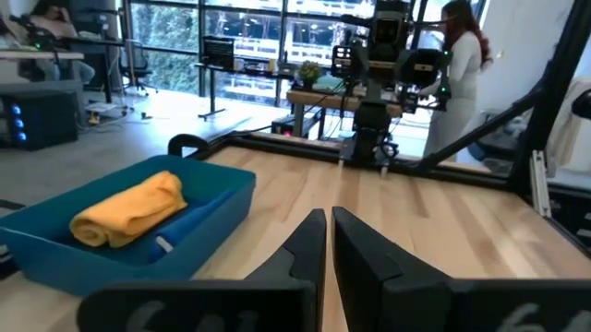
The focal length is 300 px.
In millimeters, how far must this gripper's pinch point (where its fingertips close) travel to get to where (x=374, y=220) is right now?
437

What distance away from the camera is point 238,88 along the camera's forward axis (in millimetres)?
3914

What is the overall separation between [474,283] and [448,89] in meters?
2.18

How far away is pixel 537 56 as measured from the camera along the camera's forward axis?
3015 mm

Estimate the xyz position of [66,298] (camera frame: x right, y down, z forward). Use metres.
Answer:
(-0.234, 0.131, 0.299)

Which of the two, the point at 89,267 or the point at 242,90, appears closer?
the point at 89,267

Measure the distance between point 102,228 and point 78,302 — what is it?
93 mm

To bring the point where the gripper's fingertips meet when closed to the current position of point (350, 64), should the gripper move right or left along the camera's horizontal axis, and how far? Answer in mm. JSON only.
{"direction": "right", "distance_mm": 88}

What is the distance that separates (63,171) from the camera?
2454 millimetres

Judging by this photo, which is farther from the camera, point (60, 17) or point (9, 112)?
point (60, 17)

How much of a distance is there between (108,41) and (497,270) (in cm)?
462.8

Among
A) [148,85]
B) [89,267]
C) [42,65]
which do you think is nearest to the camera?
[89,267]

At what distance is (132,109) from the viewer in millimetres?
4044

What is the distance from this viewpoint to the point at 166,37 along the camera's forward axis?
3.94 m

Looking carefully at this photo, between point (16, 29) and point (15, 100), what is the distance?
870 mm

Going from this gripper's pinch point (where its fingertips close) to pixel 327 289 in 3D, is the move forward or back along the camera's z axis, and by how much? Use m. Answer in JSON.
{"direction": "forward", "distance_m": 0.245}

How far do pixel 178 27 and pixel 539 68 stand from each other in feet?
13.80

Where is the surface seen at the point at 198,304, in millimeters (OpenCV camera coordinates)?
(-12, 16, 35)

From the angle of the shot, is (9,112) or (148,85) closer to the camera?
(9,112)

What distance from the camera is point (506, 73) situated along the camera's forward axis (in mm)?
3118

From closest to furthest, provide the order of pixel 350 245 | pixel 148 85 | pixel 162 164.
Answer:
1. pixel 350 245
2. pixel 162 164
3. pixel 148 85

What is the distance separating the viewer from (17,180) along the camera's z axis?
2.24 meters

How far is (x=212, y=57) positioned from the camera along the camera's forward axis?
3.32 metres

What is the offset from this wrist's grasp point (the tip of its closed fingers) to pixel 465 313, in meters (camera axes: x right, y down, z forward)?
(0.010, -0.002, -0.074)

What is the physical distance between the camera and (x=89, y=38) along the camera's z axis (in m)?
3.55

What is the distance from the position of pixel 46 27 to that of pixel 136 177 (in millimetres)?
3990

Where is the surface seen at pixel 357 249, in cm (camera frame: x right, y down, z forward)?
(1.4, 1.9, 7.2)
